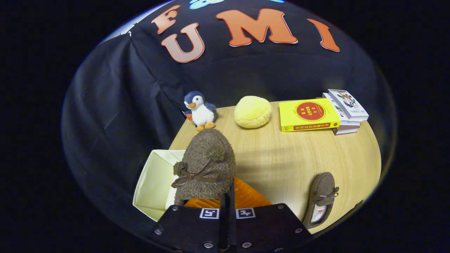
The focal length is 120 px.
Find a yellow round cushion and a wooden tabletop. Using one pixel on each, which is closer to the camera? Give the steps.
Yellow round cushion: at (252, 111), depth ≈ 44.6 cm
Wooden tabletop: at (281, 158), depth ≈ 37.2 cm
Compare the depths: 37.2 < 44.6
Closer to the camera: wooden tabletop
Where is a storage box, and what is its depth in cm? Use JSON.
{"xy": [154, 183], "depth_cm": 31.3}
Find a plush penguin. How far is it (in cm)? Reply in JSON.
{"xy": [199, 110], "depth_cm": 55.7}
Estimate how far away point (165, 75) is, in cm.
74.6
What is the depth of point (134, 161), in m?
0.590
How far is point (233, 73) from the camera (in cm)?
61.0
